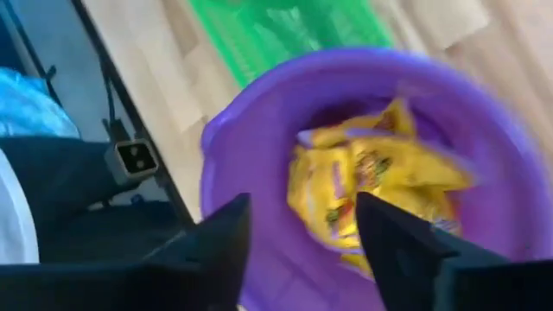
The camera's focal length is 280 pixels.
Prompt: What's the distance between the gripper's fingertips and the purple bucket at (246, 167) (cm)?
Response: 7.9cm

